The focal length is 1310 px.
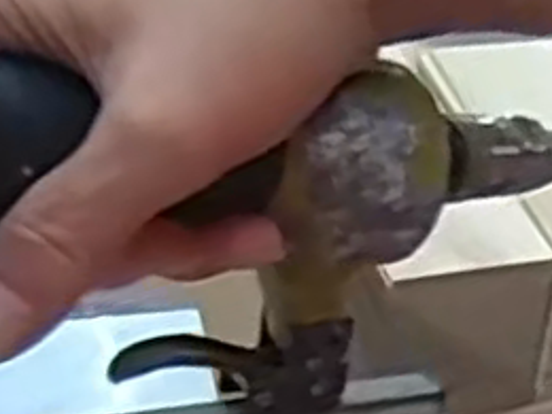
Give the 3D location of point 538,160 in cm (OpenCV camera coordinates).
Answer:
(7.0, -1.3, 35.0)

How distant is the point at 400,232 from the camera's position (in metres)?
0.31

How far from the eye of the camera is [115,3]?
253 millimetres

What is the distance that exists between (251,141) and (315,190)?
0.04 metres

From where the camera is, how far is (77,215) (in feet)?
0.82

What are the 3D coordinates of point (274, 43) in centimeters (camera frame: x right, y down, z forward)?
(0.0, -3.2, 25.2)

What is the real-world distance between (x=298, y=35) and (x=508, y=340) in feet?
1.80

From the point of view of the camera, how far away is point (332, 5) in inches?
10.18

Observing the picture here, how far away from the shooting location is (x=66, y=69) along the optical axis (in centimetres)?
26.3

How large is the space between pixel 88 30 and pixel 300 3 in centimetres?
4.2

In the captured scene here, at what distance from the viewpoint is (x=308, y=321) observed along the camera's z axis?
0.33 metres

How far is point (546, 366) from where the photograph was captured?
2.563 ft

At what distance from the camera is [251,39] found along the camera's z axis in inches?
9.82

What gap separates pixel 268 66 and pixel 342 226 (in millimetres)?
59

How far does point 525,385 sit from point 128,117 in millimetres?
579

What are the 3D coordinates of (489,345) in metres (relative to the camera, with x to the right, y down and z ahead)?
(0.125, 0.080, 0.776)

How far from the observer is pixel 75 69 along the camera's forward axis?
0.861 ft
